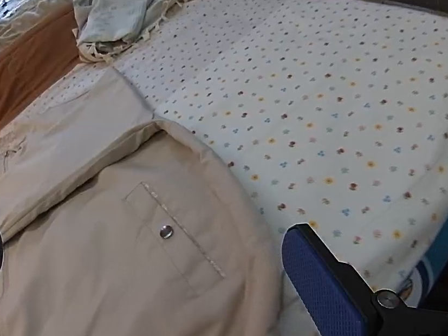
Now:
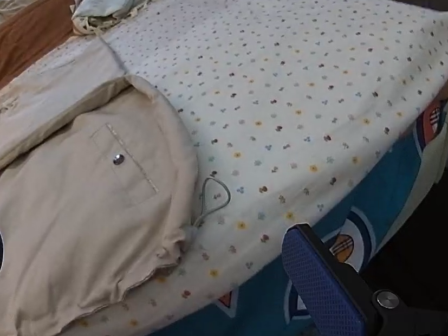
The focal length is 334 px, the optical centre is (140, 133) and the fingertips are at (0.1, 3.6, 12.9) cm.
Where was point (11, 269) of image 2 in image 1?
out of view
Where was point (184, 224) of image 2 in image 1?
[272, 326]
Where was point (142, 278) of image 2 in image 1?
out of view
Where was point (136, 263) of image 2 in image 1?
out of view
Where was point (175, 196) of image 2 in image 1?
[254, 291]
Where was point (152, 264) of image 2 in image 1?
out of view
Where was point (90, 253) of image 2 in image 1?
out of view
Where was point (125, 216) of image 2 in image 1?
[189, 310]
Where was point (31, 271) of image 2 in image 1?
out of view
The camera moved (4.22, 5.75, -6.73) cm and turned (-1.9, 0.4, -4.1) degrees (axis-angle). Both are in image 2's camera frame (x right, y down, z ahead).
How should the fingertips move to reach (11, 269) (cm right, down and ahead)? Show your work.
Match in image 1: out of view, so can't triangulate
Depth ≈ 31.9 cm
Right of the camera ≈ -13.8 cm
Down from the camera ≈ 14.6 cm
From the fingertips = (right, down, depth) - fingertips = (-13.8, 14.6, 31.9) - (0.1, 3.6, 12.9) = (-13.9, 11.0, 19.0) cm
Is that point where the fingertips would close? no
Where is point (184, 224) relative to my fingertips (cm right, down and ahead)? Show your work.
Match in image 1: (272, 326)
Lens distortion: too large to triangulate
Depth ≈ 25.7 cm
Right of the camera ≈ 3.6 cm
Down from the camera ≈ 7.2 cm
From the fingertips = (right, down, depth) - fingertips = (3.6, 7.2, 25.7) - (0.1, 3.6, 12.9) = (3.5, 3.6, 12.8) cm
Is that point where the fingertips would close? no
